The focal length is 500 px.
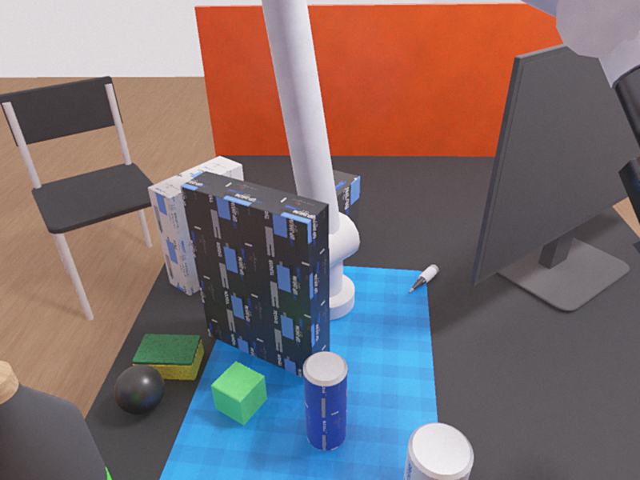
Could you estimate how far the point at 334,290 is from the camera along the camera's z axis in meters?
0.838

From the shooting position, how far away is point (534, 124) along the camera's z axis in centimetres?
65.8

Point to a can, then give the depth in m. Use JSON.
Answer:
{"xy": [326, 400], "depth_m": 0.585}

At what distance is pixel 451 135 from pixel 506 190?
703 mm

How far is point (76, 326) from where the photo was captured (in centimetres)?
205.4

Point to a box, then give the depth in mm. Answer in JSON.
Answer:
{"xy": [261, 267], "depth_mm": 665}

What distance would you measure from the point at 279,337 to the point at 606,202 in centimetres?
66.4

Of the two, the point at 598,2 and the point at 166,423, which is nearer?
the point at 598,2

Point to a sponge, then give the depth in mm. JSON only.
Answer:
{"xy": [171, 354], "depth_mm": 739}

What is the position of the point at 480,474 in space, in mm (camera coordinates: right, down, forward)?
(199, 290, 618)

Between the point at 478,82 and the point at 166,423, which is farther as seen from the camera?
the point at 478,82

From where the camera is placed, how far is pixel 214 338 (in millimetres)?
815

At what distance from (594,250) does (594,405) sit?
391 millimetres

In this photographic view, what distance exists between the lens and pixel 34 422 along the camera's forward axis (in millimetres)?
374

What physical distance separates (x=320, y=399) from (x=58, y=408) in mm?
286

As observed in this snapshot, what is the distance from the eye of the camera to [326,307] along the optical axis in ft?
2.306

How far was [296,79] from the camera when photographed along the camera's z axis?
677 mm

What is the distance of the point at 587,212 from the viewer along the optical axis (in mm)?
897

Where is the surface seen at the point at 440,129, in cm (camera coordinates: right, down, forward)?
(32.6, -30.0, 134.5)

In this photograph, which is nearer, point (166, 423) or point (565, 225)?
point (166, 423)

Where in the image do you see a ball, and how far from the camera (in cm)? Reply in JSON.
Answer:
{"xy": [139, 389], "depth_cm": 66.3}
